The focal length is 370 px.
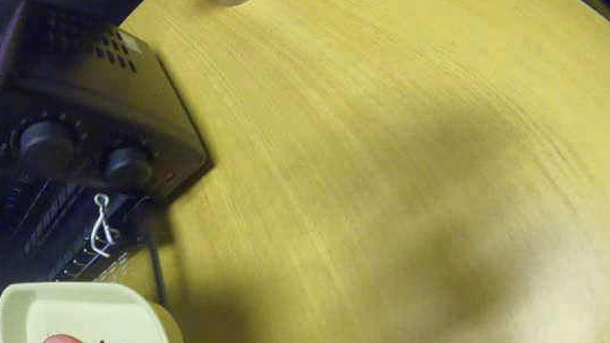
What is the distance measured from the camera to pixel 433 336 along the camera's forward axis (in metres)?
0.179

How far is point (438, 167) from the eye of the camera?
21.4 centimetres

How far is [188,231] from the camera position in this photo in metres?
0.304

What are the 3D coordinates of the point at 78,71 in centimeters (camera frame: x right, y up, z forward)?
(-14.9, 9.4, 22.2)

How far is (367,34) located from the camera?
0.885 feet

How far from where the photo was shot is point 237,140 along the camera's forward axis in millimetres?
307

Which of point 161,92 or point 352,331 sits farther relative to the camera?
point 161,92

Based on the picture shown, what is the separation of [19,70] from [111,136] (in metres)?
0.085

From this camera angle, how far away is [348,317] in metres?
0.209

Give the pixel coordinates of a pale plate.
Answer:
(130, 316)

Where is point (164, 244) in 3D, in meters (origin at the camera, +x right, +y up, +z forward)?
(-0.129, -0.076, 0.316)

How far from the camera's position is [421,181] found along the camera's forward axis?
0.217 meters

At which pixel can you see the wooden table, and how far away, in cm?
(433, 191), 21.1 cm

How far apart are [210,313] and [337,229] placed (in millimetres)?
130

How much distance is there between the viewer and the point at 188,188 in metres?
0.320

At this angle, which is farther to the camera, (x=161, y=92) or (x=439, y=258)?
(x=161, y=92)

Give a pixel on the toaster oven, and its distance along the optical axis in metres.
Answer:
[57, 146], 0.190 metres

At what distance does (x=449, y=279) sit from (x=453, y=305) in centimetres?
1.6

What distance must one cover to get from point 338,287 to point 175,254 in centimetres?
16.0
